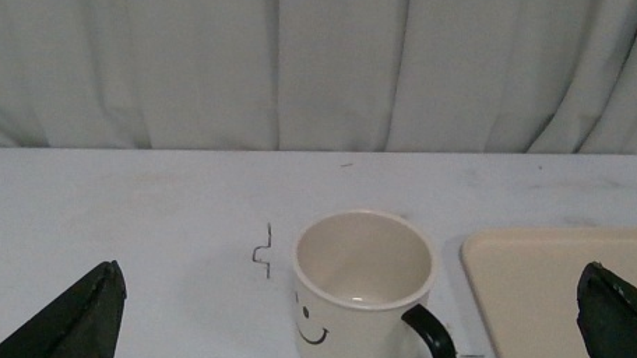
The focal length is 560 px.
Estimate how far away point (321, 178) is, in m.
0.584
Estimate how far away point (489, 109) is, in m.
0.581
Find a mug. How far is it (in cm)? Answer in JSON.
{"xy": [365, 266], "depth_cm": 41.5}
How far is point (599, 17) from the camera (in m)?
0.515
